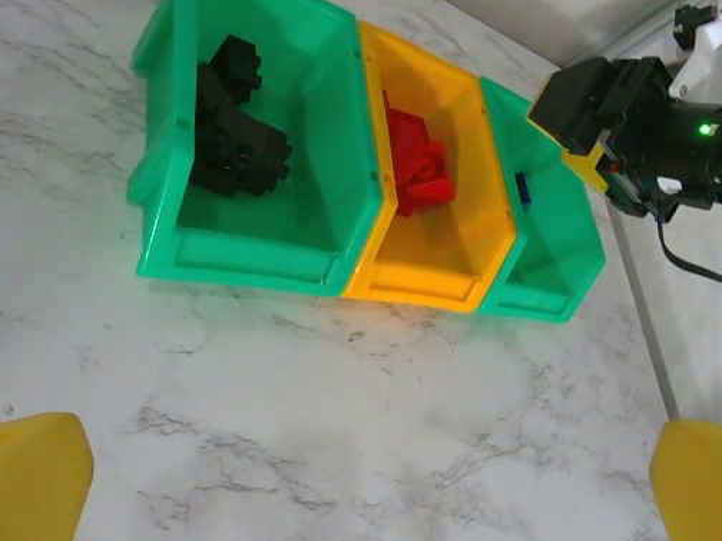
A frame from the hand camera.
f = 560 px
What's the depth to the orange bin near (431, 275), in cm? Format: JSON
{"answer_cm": 37.4}
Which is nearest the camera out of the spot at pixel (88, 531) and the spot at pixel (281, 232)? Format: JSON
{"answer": "spot at pixel (88, 531)"}
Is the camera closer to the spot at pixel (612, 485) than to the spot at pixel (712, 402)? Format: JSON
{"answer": true}
